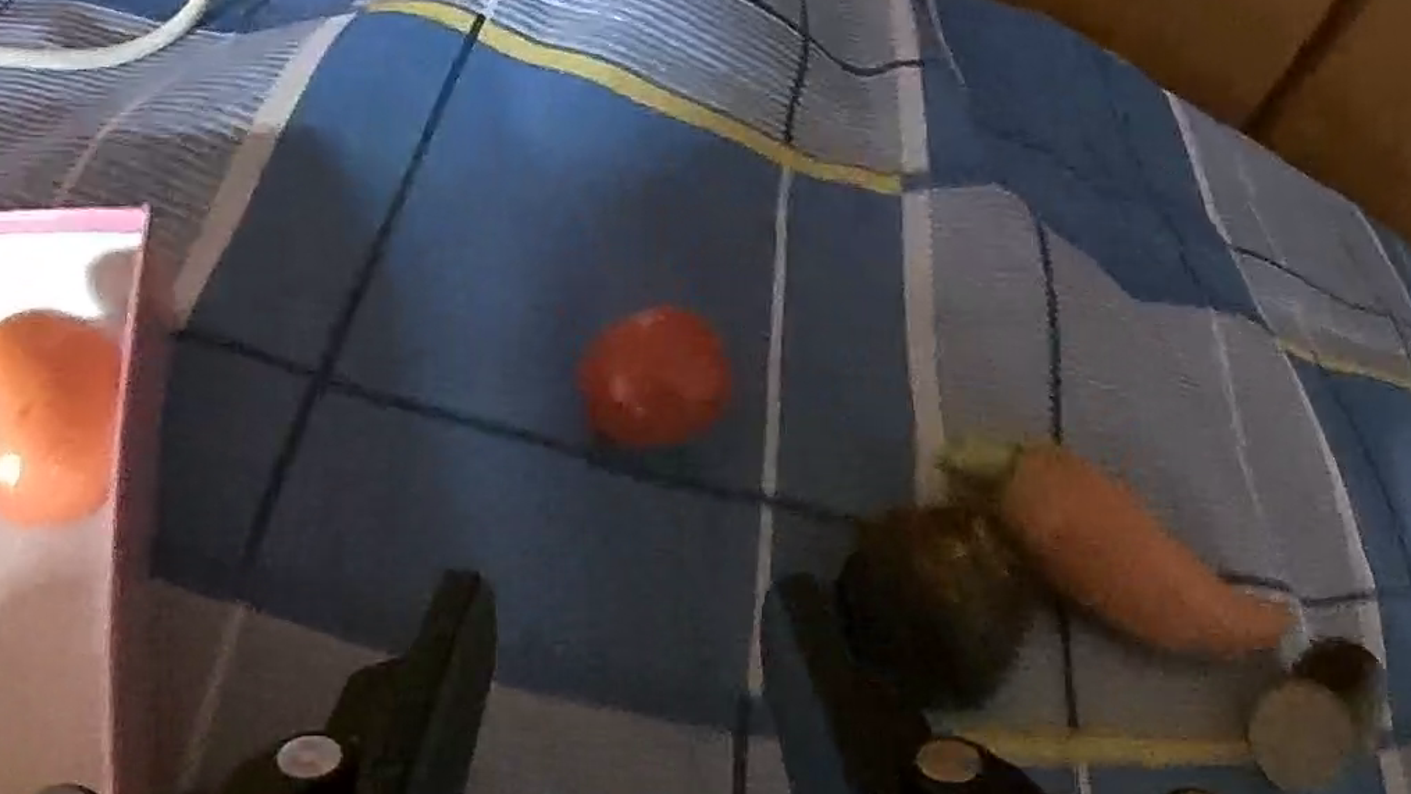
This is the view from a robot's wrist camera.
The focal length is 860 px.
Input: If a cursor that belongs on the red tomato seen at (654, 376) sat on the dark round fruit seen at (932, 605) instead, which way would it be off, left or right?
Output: Right
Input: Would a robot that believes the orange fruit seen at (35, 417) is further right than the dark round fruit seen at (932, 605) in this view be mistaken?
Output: Yes
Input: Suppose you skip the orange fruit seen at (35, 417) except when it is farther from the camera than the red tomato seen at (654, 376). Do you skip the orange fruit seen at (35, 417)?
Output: Yes
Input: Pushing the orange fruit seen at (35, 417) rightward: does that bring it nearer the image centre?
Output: Yes
